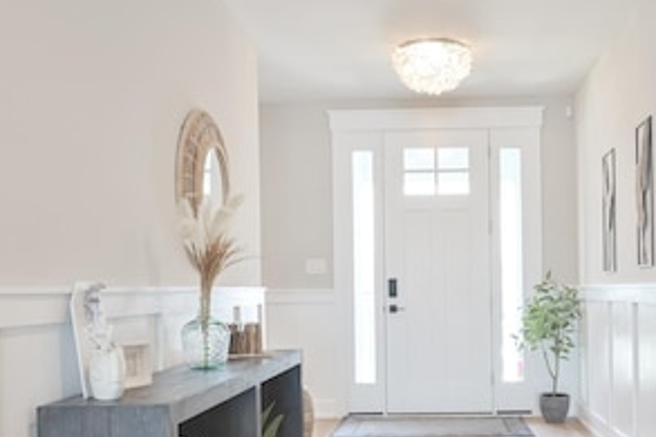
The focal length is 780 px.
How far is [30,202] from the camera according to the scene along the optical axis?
2090 mm

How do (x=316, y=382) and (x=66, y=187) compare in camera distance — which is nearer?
(x=66, y=187)

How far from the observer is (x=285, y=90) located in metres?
5.84

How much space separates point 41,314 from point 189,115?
1498 millimetres

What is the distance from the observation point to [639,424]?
12.5ft

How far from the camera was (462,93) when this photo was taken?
5.86 meters

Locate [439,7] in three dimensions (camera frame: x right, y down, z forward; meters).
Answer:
(0.59, -1.08, 4.07)

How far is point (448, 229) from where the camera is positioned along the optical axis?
5896mm

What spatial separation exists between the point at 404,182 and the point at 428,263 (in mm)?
644

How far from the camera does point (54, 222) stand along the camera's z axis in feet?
7.26

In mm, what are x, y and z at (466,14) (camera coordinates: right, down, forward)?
(746, -1074, 4168)

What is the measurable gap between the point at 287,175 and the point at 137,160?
11.0 feet

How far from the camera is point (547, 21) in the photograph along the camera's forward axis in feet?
13.9

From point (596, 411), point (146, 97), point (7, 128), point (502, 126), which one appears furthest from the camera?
point (502, 126)

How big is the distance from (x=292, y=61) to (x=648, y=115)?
230 cm

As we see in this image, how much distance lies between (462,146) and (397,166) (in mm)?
520

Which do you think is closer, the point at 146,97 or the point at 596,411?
the point at 146,97

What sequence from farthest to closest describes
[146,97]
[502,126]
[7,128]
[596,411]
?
[502,126], [596,411], [146,97], [7,128]

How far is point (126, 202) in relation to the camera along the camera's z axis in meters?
2.72

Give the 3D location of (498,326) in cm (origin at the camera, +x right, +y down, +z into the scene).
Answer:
(130, 82, 579)

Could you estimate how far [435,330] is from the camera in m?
5.86

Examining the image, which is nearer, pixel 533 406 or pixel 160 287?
pixel 160 287

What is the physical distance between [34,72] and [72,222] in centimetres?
43
